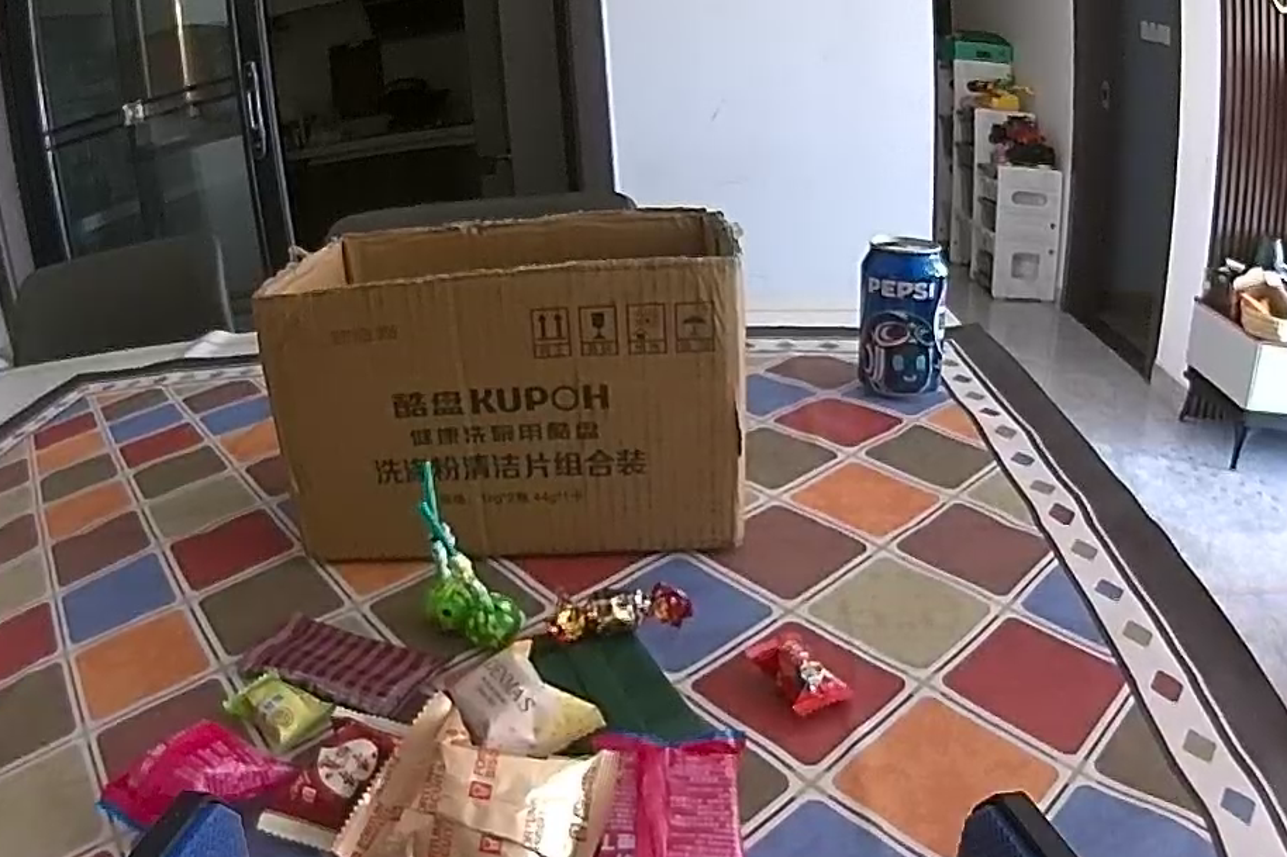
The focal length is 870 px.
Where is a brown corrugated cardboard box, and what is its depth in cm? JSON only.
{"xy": [562, 366], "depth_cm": 38.4}
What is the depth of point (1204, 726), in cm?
28.9
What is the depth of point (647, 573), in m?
0.42
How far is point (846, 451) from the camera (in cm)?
52.7
